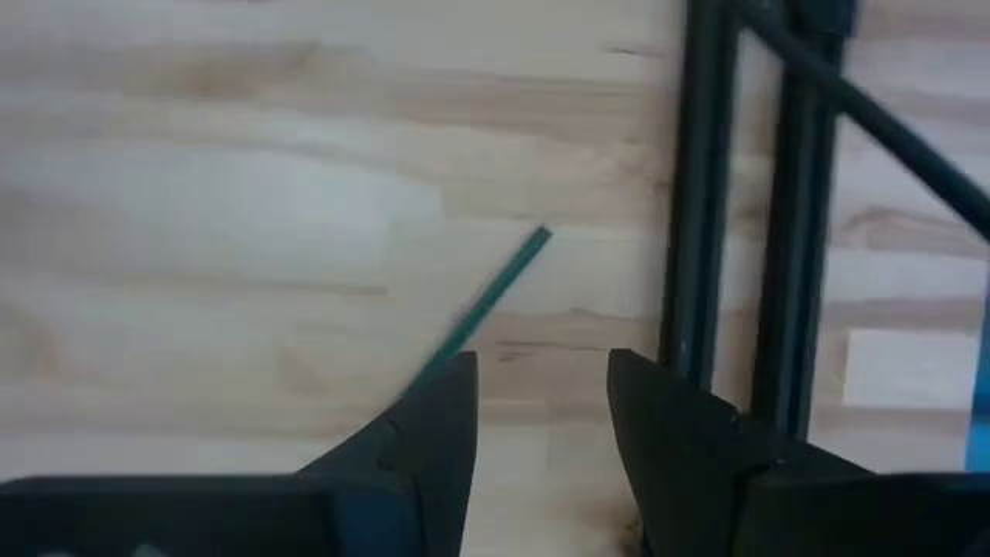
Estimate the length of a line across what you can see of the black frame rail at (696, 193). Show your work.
Actual span: about 2.6 cm
Opposite edges: (671, 191), (725, 196)
Span in the image = sqrt((725 - 671)^2 + (196 - 191)^2) = 54 px
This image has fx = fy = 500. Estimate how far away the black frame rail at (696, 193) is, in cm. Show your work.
Distance = focal length * actual span / span in the image = 500 * 2.6 / 54 = 24.1 cm
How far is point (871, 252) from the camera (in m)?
0.27
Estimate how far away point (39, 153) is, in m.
0.22
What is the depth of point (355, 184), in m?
0.24
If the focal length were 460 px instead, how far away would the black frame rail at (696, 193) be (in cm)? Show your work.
Distance = focal length * actual span / span in the image = 460 * 2.6 / 54 = 22.1 cm
